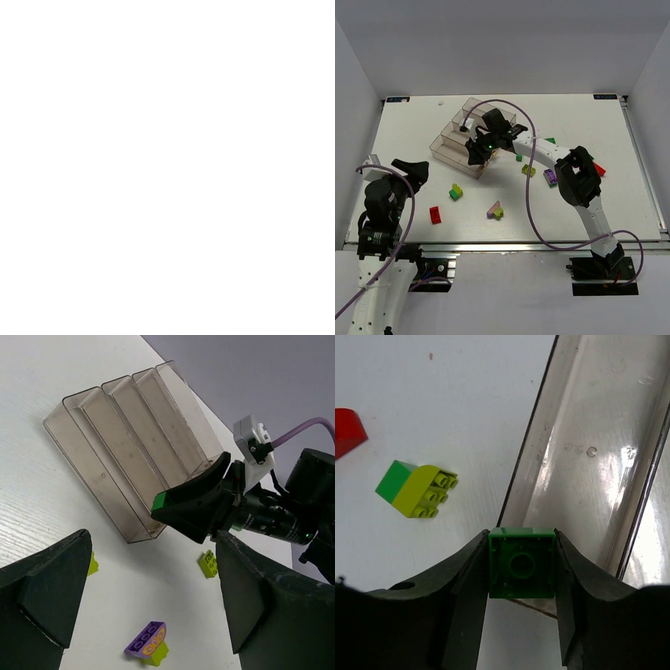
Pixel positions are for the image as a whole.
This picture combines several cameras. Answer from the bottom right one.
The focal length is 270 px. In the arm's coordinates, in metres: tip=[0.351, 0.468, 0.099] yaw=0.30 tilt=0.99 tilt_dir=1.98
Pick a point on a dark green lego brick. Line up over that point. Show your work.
Dark green lego brick: pixel (522, 571)
Spot straight below the gripper: (523, 537)
Offset right in the image ≈ 0.002 m
Offset up in the image ≈ -0.016 m
Image right, in the arm's axes = (cos(yaw), sin(yaw)) = (cos(0.30), sin(0.30)) = (0.955, 0.296)
Image up, in the arm's axes = (-sin(yaw), cos(yaw)) = (-0.296, 0.955)
Move = offset right × image right + offset up × image up = 0.002 × (0.955, 0.296) + (-0.016) × (-0.296, 0.955) = (0.007, -0.015) m
Goal = tip + move = (0.351, 0.468) + (0.007, -0.015) = (0.358, 0.453) m
Length of the move = √(0.007² + (-0.015)²) = 0.017 m
Lined up before moving (within 0.02 m)? 0.017 < 0.02, so yes
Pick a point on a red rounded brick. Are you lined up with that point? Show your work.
Red rounded brick: pixel (336, 437)
Spot straight below the gripper: (523, 537)
Offset right in the image ≈ -0.184 m
Offset up in the image ≈ 0.085 m
Image right, in the arm's axes = (cos(yaw), sin(yaw)) = (cos(0.30), sin(0.30)) = (0.955, 0.296)
Image up, in the arm's axes = (-sin(yaw), cos(yaw)) = (-0.296, 0.955)
Move = offset right × image right + offset up × image up = -0.184 × (0.955, 0.296) + 0.085 × (-0.296, 0.955) = (-0.201, 0.027) m
Goal = tip + move = (0.351, 0.468) + (-0.201, 0.027) = (0.150, 0.495) m
Length of the move = √((-0.201)² + 0.027²) = 0.203 m
Lined up (within 0.02 m)? 0.203 ≥ 0.02, so no
